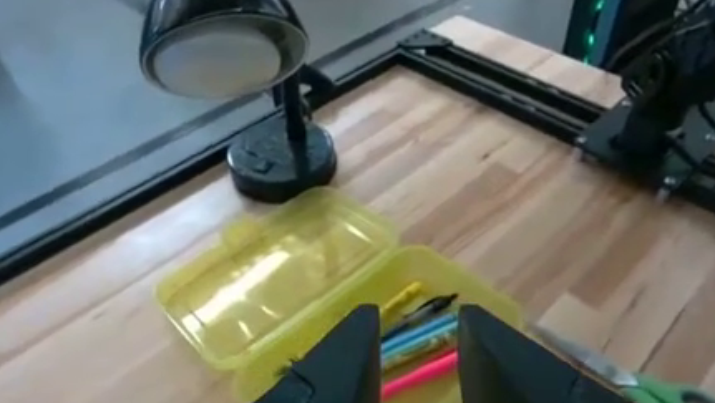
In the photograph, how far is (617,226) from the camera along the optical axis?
1.848 feet

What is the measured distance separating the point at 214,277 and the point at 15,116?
231.7 centimetres

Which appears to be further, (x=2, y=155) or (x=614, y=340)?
(x=2, y=155)

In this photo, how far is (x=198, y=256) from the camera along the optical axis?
1.828 ft

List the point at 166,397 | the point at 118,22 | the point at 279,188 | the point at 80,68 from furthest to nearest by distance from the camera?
1. the point at 118,22
2. the point at 80,68
3. the point at 279,188
4. the point at 166,397

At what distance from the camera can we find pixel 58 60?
2.72 meters

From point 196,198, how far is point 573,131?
459 mm

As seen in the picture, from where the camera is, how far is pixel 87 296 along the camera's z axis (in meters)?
0.53

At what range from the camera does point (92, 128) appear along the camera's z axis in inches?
90.42

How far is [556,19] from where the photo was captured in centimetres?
284.2

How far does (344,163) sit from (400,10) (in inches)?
100.41

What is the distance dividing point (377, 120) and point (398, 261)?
0.27 m

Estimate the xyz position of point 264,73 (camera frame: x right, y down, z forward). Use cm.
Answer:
(-7.3, -10.0, 43.4)

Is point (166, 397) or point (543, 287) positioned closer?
point (166, 397)

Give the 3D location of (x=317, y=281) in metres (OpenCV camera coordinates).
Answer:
(-0.039, 0.079, 0.528)

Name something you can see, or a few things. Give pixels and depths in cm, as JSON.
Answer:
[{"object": "box", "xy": [286, 284], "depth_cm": 52.7}]

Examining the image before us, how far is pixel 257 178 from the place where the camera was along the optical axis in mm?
602

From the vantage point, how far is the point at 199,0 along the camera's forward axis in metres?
0.38
